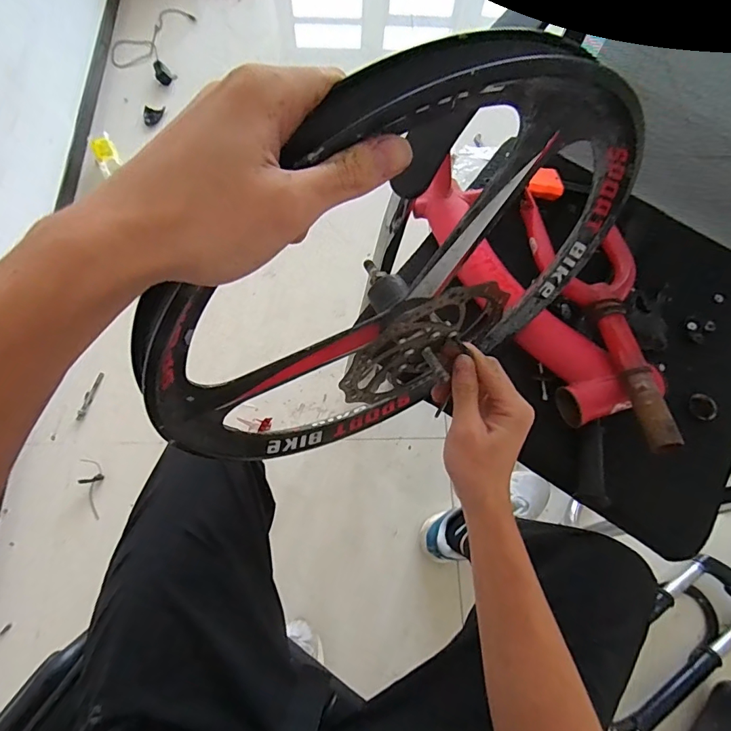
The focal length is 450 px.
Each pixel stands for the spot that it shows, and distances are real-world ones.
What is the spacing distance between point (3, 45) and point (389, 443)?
1156 mm

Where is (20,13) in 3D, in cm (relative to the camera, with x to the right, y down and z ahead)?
(-75.2, -76.7, 97.9)

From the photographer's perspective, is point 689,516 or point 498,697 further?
point 689,516

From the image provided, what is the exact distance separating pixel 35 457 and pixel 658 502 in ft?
3.670

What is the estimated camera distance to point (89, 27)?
1.240 m

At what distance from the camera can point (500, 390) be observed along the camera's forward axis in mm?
355

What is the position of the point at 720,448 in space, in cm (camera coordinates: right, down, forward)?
(42.9, 10.0, 54.2)

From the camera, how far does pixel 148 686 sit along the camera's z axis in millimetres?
386

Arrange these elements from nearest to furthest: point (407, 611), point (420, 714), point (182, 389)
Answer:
point (182, 389), point (420, 714), point (407, 611)

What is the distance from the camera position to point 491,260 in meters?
0.568

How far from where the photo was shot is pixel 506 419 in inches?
13.74

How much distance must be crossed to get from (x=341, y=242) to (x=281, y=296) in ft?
0.657

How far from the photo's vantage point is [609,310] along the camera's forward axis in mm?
512

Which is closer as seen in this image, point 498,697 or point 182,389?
point 182,389

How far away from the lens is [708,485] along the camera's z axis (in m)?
0.529

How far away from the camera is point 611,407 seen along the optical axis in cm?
49.5

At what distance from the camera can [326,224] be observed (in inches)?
43.27

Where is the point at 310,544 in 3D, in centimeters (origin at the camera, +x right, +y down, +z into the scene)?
(-11.0, 35.6, 89.1)

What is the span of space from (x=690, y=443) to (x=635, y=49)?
1.603 feet

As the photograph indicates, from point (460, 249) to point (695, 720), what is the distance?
1012 mm

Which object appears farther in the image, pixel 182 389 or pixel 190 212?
pixel 182 389

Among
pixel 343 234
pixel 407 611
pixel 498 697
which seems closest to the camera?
pixel 498 697

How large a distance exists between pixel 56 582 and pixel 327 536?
53.5 centimetres
